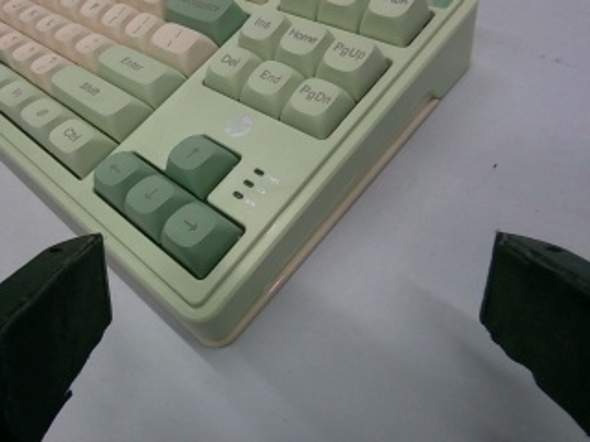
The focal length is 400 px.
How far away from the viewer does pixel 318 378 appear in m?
0.115

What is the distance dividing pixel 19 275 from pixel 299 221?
0.074m

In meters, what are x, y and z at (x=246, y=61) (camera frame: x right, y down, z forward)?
(-0.018, -0.057, 0.141)

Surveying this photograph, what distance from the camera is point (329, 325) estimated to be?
0.402ft

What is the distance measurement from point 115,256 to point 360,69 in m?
0.098

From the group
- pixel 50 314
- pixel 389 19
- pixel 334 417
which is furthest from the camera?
pixel 389 19

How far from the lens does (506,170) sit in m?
0.144

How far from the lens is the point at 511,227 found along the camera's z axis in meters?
0.133

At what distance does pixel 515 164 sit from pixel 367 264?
0.064 metres

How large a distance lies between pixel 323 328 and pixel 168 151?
78 millimetres

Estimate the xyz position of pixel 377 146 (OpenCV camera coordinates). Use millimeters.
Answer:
(27, -25, 139)

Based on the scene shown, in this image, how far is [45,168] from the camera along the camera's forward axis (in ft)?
0.460

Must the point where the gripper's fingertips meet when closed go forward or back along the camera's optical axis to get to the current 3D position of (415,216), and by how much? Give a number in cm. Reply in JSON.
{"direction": "forward", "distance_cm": 2.6}

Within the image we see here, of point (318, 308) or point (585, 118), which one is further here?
point (585, 118)

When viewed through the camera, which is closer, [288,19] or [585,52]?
[288,19]

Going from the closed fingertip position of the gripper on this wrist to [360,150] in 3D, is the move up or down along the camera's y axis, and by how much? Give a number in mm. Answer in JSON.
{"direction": "up", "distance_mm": 29}

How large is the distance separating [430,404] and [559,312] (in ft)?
0.163

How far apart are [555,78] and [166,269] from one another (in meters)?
0.162

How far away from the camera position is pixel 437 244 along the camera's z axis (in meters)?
0.133

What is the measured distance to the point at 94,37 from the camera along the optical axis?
0.551 feet

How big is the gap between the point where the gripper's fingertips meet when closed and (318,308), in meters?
0.026

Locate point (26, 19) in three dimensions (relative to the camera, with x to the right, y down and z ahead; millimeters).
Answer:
(-134, -101, 187)

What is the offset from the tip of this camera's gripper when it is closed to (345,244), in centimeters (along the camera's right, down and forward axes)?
(1.8, 0.1, 2.4)

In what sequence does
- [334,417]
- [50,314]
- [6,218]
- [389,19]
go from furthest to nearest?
[6,218] > [389,19] > [334,417] > [50,314]

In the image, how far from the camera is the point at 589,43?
0.171 metres

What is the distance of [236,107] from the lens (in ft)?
0.457
